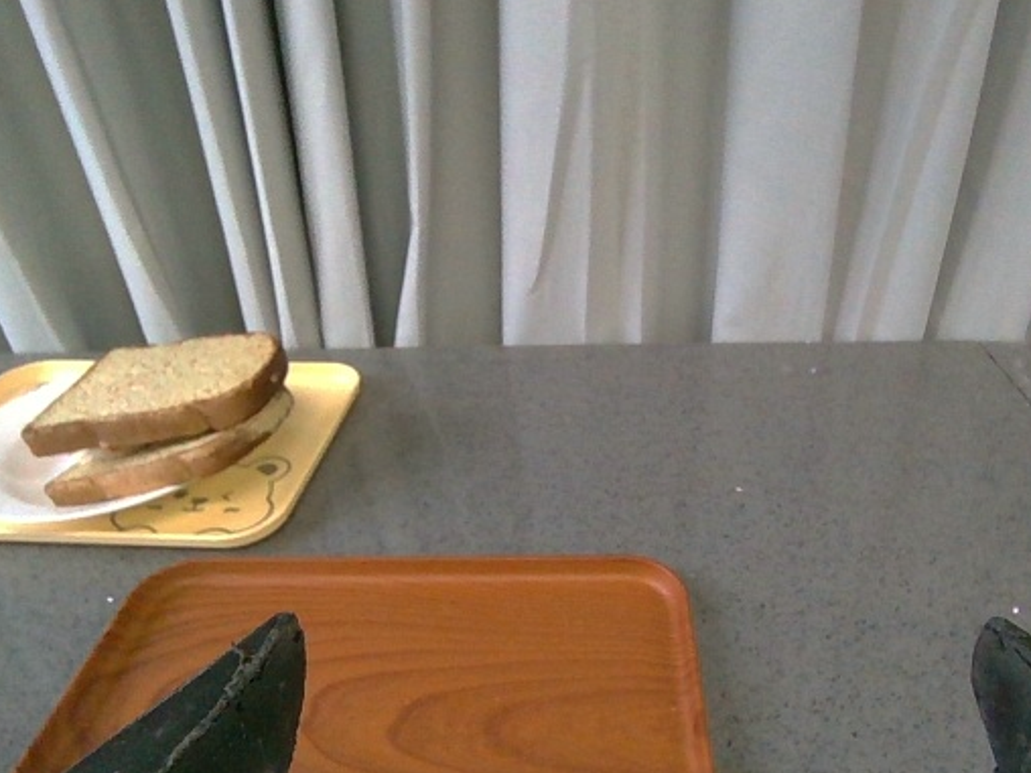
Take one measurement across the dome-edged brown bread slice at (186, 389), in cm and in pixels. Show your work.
Actual size: about 14.9 cm
Opposite edges: (45, 408), (285, 376)
Size in the image = sqrt((285 - 45)^2 + (408 - 376)^2) = 242 px
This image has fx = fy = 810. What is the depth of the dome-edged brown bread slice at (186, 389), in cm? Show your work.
Distance from the camera = focal length * actual size / size in the image = 810 * 14.9 / 242 = 49.9 cm
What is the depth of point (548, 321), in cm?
68.9
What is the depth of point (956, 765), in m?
0.36
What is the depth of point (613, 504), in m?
0.52
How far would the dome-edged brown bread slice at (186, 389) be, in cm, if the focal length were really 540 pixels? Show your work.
Distance from the camera = focal length * actual size / size in the image = 540 * 14.9 / 242 = 33.2 cm
